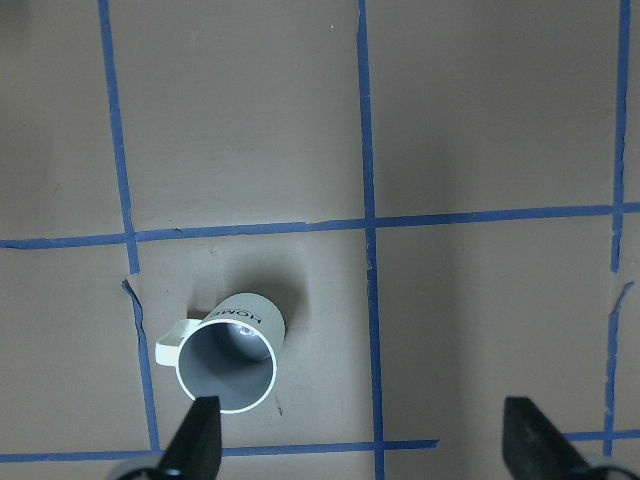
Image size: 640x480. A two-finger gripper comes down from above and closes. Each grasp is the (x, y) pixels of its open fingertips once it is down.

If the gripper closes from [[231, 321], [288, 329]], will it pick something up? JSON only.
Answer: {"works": false, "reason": "slips"}

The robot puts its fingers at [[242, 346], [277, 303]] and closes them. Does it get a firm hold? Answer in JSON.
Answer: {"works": true}

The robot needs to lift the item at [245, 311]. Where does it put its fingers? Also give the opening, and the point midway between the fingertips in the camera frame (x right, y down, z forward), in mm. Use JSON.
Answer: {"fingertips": [[212, 397], [214, 301]], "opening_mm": 89, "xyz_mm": [-96, 96, 409]}

